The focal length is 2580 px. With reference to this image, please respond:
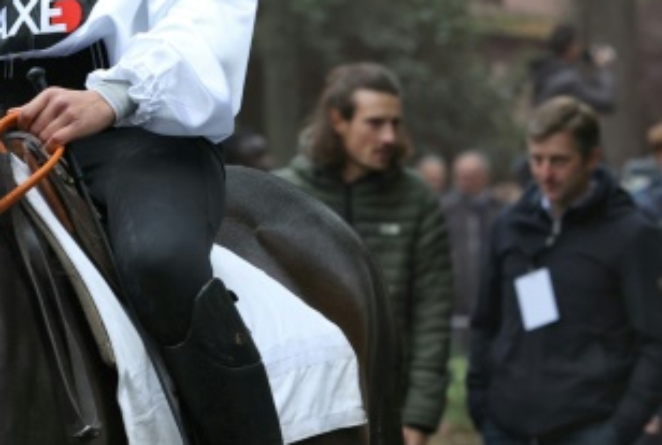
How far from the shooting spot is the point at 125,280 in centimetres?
488

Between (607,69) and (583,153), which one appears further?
(607,69)

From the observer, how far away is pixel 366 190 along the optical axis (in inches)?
390

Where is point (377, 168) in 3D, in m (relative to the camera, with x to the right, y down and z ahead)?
(0.18, -0.20, 9.85)

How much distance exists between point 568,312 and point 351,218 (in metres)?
0.90

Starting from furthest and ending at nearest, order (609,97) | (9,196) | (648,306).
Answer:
(609,97), (648,306), (9,196)

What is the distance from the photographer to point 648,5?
132ft

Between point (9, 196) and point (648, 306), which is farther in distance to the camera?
point (648, 306)

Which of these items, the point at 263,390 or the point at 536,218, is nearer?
the point at 263,390

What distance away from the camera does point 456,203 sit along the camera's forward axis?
19.0 meters

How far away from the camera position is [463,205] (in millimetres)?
18956

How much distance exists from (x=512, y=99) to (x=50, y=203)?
26.5 metres

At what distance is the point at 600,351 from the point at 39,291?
522cm

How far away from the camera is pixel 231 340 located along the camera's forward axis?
4.95 meters

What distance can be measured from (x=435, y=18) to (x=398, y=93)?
20388 millimetres

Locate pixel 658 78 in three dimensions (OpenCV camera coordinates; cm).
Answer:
(501, -220, 3968)

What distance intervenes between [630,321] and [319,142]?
1.36 meters

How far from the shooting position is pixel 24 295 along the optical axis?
185 inches

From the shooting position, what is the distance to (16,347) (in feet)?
15.1

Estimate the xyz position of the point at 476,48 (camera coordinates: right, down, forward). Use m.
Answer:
(1.75, -2.09, 31.13)

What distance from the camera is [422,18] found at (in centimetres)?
2983

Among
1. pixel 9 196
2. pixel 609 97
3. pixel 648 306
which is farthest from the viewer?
pixel 609 97

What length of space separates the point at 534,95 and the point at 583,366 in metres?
8.75
